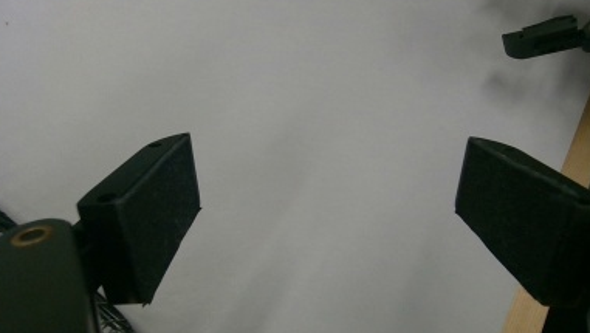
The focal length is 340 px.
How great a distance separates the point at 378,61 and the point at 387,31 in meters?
0.032

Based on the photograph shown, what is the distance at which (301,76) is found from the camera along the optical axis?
0.236m

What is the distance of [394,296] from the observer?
18.8 cm

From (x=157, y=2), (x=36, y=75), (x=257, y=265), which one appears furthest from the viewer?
(x=157, y=2)

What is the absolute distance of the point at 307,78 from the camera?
235 millimetres

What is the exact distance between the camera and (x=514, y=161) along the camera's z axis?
79 mm

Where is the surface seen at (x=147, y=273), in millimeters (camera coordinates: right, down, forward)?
(-33, 24, 76)

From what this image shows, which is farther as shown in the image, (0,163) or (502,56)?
(502,56)

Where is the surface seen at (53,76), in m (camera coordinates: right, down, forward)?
(-0.158, -0.059, 0.220)

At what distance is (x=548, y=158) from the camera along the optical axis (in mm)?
229

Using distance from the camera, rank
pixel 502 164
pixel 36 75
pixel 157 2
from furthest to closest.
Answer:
1. pixel 157 2
2. pixel 36 75
3. pixel 502 164

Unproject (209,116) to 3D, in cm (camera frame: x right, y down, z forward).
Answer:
(-5.6, -3.3, 22.1)

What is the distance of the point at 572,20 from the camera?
204 mm

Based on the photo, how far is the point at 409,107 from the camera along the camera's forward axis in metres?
0.232

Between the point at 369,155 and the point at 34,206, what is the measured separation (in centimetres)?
19.7

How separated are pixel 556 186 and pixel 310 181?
145mm

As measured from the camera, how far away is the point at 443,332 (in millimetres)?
183

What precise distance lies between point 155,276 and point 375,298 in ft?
0.462

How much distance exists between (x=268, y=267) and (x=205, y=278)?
1.38 inches

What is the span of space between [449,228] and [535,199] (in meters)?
0.140

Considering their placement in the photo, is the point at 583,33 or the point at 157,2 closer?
the point at 583,33

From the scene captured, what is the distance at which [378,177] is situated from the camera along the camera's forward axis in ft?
0.687

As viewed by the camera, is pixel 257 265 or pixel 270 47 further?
pixel 270 47
